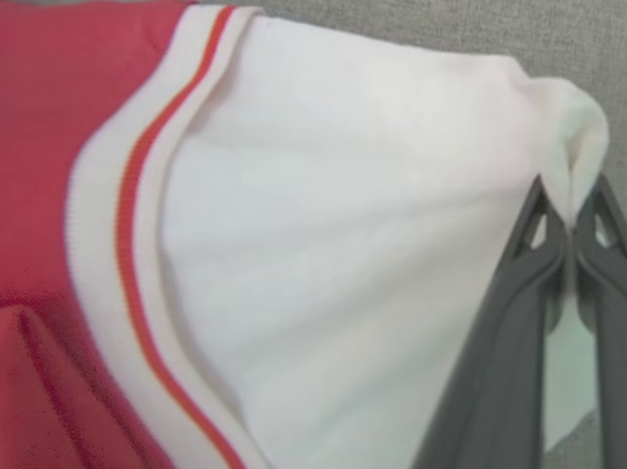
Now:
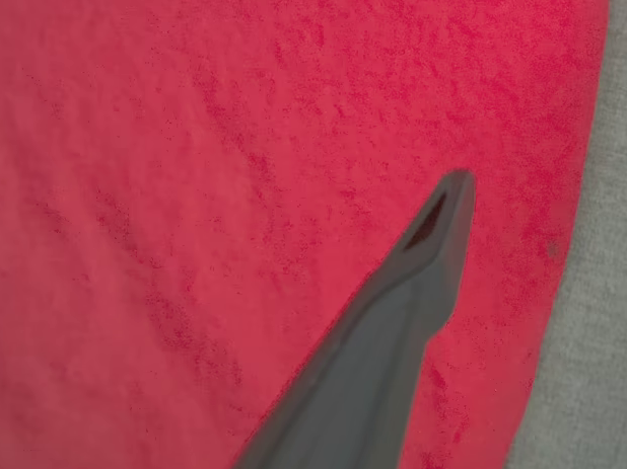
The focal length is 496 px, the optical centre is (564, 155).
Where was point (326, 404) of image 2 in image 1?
on the gripper
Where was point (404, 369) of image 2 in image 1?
on the gripper
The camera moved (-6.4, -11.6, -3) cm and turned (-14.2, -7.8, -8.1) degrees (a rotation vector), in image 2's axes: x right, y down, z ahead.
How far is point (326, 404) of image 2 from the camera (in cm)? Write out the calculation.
Match in image 1: it moves with the camera, so can't triangulate
Depth ≈ 6.2 cm
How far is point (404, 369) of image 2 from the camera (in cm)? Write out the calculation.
Match in image 1: it moves with the camera, so can't triangulate
Depth ≈ 7.2 cm
